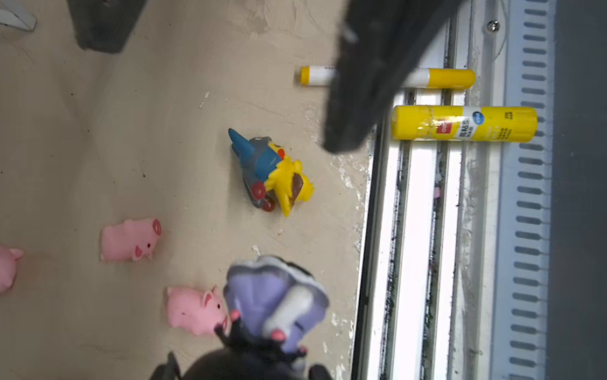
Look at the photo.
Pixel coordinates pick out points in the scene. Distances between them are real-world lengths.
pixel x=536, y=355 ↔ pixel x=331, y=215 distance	175 millimetres.
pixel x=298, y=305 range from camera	86 millimetres.
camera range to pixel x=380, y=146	313 millimetres.
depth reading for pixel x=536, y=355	300 millimetres.
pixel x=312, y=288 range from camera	90 millimetres.
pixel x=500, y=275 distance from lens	306 millimetres.
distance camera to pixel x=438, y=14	67 millimetres.
